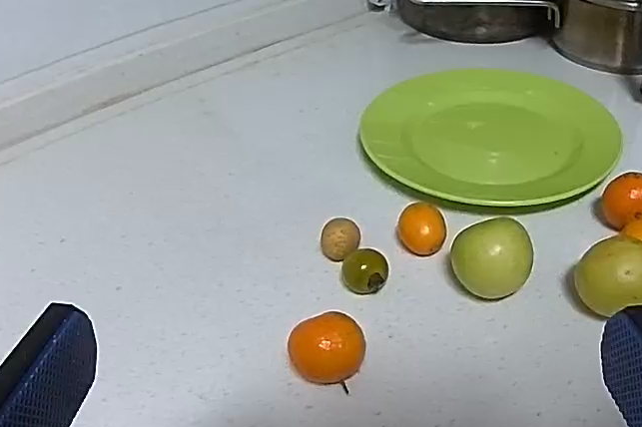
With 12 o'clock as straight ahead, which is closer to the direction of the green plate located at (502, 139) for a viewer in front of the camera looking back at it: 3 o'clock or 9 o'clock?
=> 9 o'clock
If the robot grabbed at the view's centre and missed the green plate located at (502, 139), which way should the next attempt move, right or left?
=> Right
